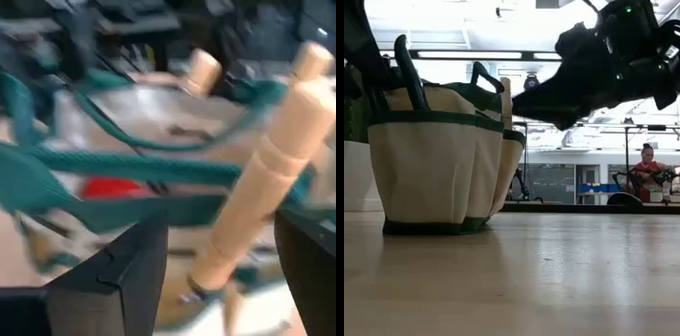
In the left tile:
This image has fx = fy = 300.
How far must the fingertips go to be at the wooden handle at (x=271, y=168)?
~0.027 m
